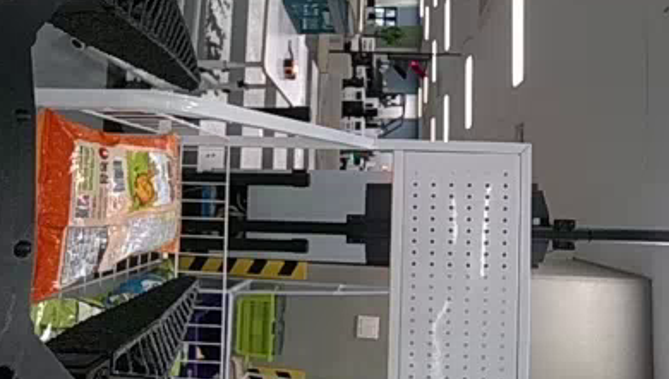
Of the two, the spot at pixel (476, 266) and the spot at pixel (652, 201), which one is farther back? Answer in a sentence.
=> The spot at pixel (652, 201) is further.
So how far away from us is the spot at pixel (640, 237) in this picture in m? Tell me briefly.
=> Maybe 1.28 meters.
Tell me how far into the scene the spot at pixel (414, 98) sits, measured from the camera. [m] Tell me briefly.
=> About 7.44 meters.
